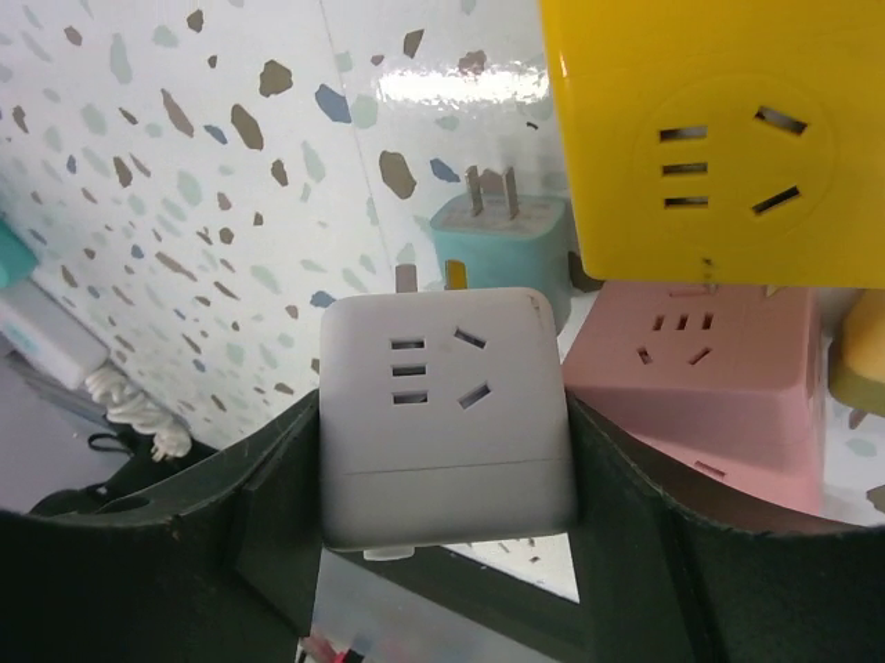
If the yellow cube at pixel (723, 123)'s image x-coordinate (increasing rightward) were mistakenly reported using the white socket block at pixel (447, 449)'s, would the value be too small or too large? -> too small
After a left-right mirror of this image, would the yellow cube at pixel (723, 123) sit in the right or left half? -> left
